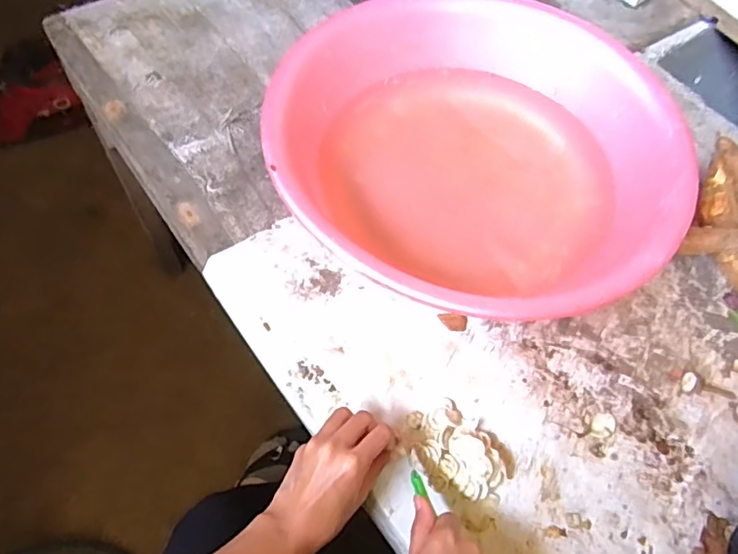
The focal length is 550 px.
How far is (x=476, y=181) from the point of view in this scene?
0.651 meters

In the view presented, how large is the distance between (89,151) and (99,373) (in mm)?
586

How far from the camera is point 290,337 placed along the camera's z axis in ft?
1.803

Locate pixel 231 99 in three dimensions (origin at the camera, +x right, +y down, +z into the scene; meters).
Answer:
(-0.172, -0.223, 0.702)

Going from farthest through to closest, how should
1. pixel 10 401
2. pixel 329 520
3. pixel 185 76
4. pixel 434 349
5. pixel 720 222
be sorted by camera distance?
pixel 10 401 → pixel 185 76 → pixel 720 222 → pixel 434 349 → pixel 329 520

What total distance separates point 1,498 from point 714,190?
121.0cm

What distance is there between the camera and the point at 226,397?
1.115 metres

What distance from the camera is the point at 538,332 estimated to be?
569mm

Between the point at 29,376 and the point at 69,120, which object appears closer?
the point at 29,376

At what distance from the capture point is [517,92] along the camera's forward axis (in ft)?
2.249

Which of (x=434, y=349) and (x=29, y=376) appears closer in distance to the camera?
(x=434, y=349)

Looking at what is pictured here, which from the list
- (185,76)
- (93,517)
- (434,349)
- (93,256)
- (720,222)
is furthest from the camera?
(93,256)

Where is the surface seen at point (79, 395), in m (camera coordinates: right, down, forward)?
(-0.591, 0.243, 1.137)

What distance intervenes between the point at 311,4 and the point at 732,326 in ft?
2.227

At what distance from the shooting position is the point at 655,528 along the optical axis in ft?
1.559

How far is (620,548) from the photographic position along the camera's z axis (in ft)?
1.526

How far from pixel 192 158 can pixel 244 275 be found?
0.171 meters

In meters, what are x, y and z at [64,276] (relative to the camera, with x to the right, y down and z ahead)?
(-0.713, -0.002, 1.309)

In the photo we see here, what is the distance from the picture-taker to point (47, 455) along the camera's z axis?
1058mm

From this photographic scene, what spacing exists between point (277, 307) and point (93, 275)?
34.37 inches

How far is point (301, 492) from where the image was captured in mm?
424

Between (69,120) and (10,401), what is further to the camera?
(69,120)

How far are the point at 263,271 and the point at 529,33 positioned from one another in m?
0.414
